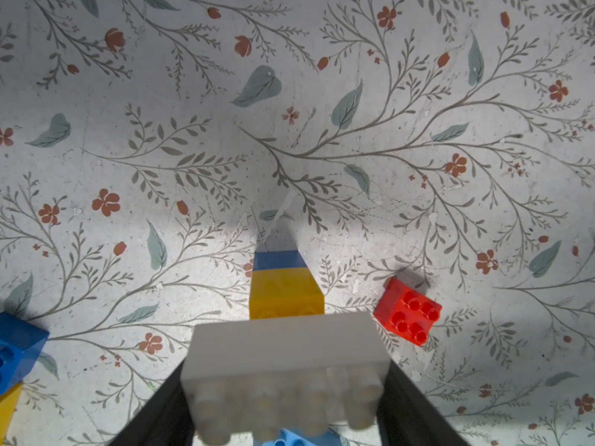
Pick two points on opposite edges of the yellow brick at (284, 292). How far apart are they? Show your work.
Real size ≈ 3.3 cm
Endpoints: (249, 295), (320, 290)
Apparent size = √((320 - 249)² + (295 - 290)²) = 71 px
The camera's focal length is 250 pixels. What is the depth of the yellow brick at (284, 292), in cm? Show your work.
Depth = focal length · real size / apparent size = 250 · 3.3 / 71 = 11.6 cm
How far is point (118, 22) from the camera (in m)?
0.15
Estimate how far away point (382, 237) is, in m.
0.18
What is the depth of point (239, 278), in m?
0.18
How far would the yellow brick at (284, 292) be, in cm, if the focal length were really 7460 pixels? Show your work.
Depth = focal length · real size / apparent size = 7460 · 3.3 / 71 = 346.7 cm
